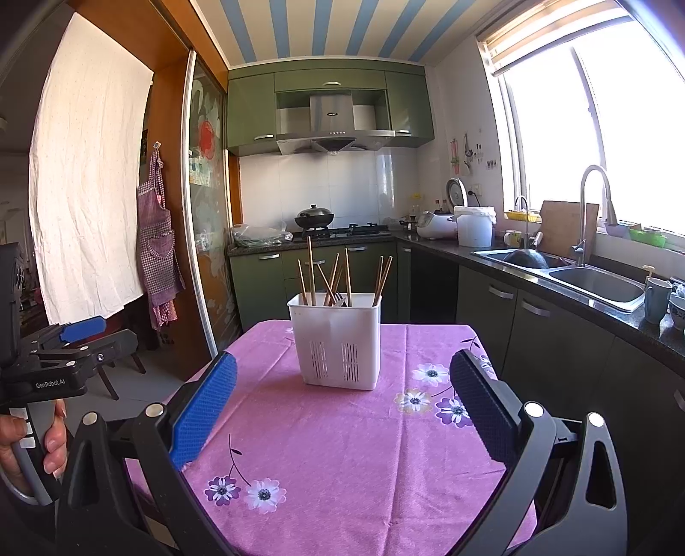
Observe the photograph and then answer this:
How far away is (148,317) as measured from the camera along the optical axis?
6.075 ft

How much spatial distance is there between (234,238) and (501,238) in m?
1.857

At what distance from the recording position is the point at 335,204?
236.2 cm

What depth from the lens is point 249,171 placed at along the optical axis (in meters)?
2.187

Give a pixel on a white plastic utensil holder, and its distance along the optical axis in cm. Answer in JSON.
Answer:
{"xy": [336, 342], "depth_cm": 40.2}

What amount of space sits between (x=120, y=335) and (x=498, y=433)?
8.95 inches

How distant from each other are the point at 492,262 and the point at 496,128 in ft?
3.426

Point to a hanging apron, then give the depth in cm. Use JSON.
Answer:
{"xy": [159, 240], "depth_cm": 116.0}

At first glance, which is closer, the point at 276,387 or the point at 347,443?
the point at 347,443

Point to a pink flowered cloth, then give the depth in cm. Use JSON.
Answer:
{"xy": [343, 436], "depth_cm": 32.3}

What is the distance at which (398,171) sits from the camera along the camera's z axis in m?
2.364

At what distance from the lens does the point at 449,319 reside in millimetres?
1241

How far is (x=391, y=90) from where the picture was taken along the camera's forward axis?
69.97 inches

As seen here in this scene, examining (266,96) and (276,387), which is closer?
(276,387)

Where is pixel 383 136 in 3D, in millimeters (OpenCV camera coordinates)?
(336, -1133, 1806)

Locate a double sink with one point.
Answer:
[595,282]

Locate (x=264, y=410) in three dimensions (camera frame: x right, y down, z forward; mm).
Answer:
(-122, 209, 379)

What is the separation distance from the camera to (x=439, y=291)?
1.337 metres

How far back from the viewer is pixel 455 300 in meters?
1.162

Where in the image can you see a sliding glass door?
(206, 214)

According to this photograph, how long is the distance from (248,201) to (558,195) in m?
2.407

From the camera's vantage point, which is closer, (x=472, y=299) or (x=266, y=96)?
(x=472, y=299)
